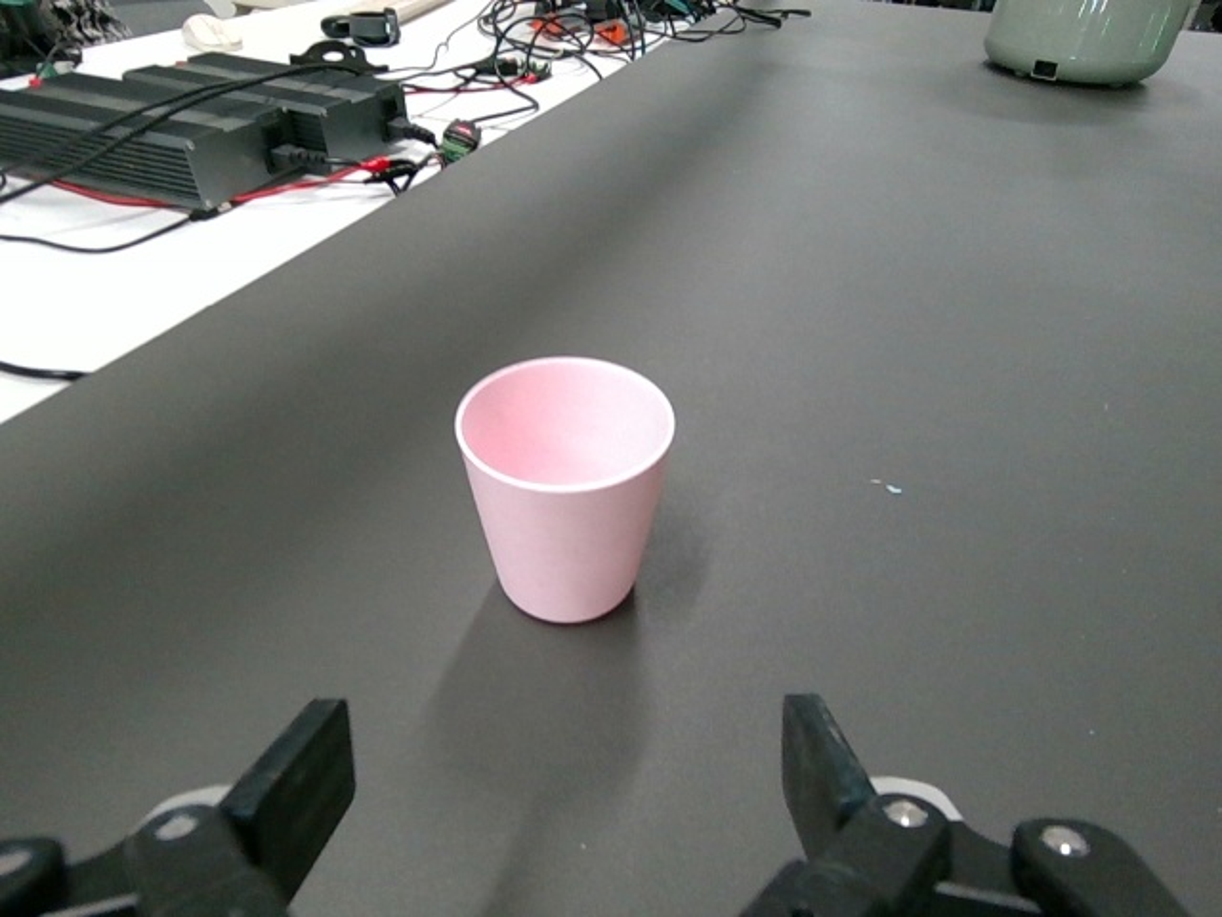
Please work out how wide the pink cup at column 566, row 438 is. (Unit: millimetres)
~68 millimetres
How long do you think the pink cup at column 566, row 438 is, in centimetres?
~9.8 centimetres
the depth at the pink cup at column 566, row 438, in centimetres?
~29.6 centimetres
